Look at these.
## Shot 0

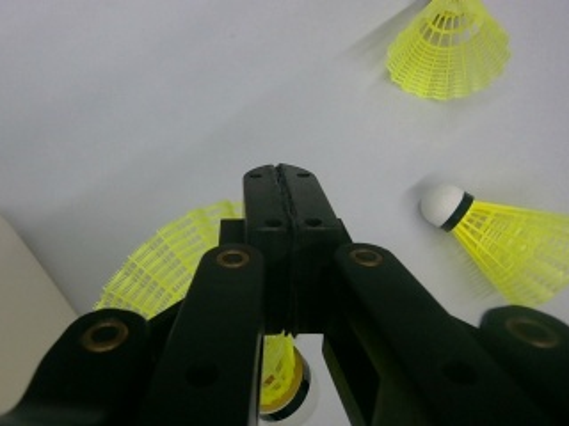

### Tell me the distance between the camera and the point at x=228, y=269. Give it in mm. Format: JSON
{"result_mm": 76}

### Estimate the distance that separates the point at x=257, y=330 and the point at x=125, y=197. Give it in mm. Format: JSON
{"result_mm": 198}

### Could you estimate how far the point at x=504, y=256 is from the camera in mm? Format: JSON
{"result_mm": 226}

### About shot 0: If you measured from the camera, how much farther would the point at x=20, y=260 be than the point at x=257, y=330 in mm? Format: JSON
{"result_mm": 131}

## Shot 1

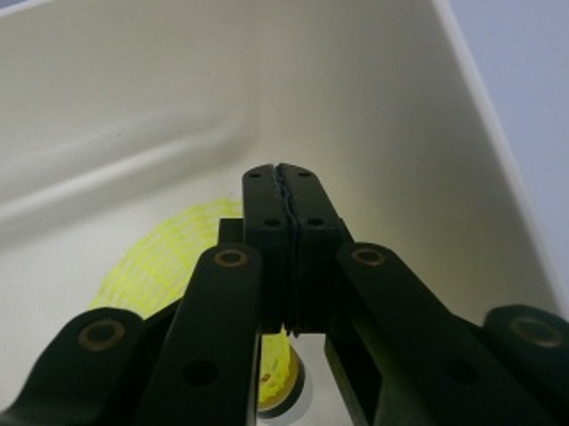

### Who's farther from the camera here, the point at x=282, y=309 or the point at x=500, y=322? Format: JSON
{"result": "point at x=282, y=309"}

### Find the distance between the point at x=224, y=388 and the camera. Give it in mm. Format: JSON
{"result_mm": 49}

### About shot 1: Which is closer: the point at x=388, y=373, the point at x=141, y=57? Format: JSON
{"result": "point at x=388, y=373"}

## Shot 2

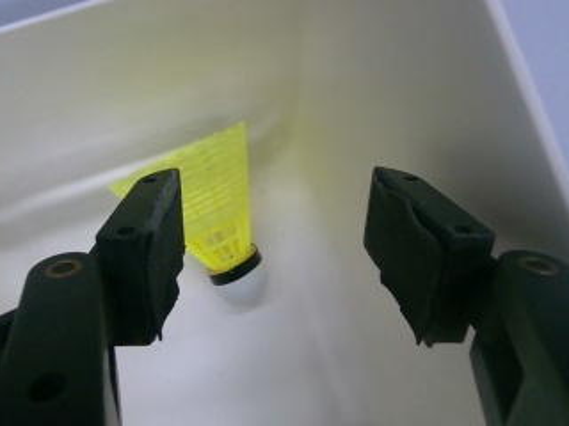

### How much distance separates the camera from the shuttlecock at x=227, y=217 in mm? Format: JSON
{"result_mm": 174}

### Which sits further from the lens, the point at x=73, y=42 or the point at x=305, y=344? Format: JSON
{"result": "point at x=305, y=344"}

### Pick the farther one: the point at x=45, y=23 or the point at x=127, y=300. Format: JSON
{"result": "point at x=45, y=23"}

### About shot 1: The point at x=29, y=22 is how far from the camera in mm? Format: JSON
{"result_mm": 107}

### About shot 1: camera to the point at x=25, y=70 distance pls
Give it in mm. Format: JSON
{"result_mm": 125}

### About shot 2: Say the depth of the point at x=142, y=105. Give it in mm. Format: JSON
{"result_mm": 182}

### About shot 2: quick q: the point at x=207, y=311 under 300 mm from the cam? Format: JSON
{"result": true}

